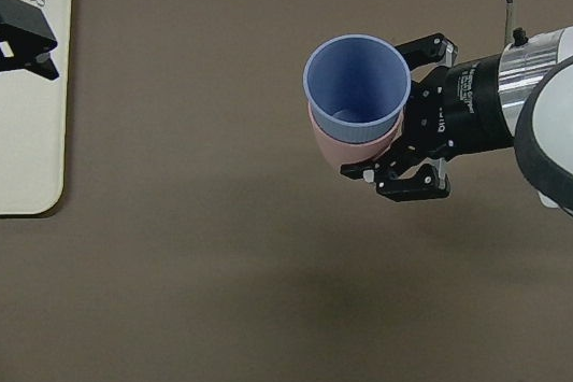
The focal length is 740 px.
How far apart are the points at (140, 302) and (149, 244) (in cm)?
6.7
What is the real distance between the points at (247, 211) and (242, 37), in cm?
21.0
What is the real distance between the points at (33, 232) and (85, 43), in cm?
23.2
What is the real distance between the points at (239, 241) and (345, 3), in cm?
31.0
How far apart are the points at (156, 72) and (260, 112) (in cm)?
13.4
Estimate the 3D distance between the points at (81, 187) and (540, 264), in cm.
53.7
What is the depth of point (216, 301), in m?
0.848
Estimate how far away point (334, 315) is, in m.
0.844
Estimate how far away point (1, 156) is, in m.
0.856
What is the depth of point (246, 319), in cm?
84.3
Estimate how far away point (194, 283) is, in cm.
84.8
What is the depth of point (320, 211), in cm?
85.5
